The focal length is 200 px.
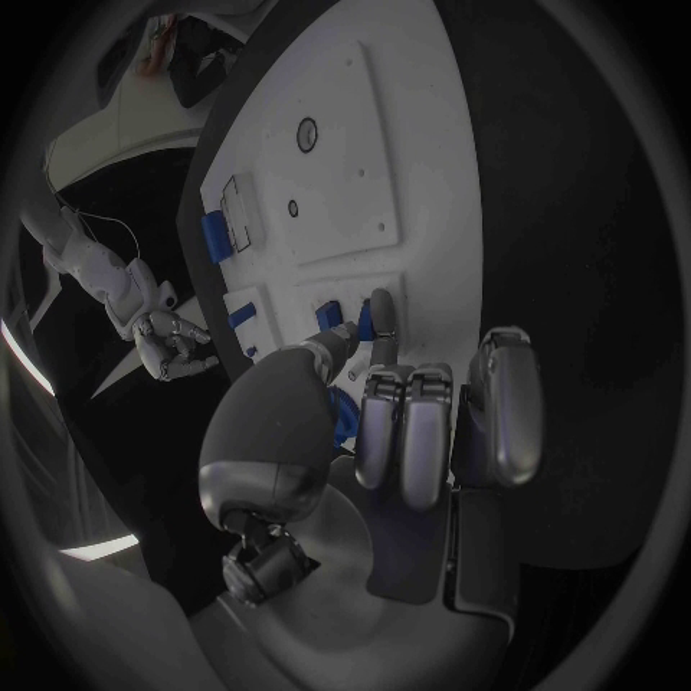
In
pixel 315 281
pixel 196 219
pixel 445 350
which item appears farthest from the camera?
pixel 196 219

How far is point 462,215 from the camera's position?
0.088m

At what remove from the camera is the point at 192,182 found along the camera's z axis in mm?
272

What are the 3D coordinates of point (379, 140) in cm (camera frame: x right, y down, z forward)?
(1.8, -9.5, 8.8)

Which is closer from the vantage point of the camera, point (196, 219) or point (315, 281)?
point (315, 281)

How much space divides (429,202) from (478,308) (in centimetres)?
5.9

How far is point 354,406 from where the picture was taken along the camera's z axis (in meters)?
0.220

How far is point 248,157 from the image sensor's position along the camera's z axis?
16.0 cm

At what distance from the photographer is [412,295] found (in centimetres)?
12.9

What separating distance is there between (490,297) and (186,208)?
592 millimetres

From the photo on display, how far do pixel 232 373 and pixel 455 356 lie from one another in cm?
65.6

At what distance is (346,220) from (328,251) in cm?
2.6

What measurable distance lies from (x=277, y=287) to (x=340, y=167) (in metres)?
0.142

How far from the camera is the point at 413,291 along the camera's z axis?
0.127 meters

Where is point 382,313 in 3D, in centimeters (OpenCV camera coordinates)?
(2.1, -1.7, 12.3)

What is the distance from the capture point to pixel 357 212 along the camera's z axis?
11.7cm

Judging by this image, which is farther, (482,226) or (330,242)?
(330,242)

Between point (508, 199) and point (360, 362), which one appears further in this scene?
point (360, 362)

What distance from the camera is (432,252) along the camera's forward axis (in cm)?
10.8

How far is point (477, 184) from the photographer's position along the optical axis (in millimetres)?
76

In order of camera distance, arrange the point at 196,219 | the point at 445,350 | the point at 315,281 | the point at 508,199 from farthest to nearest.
the point at 196,219 → the point at 315,281 → the point at 445,350 → the point at 508,199

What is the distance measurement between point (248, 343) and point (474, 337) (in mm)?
332

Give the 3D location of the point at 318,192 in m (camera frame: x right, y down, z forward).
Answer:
(-0.021, -0.090, 0.126)
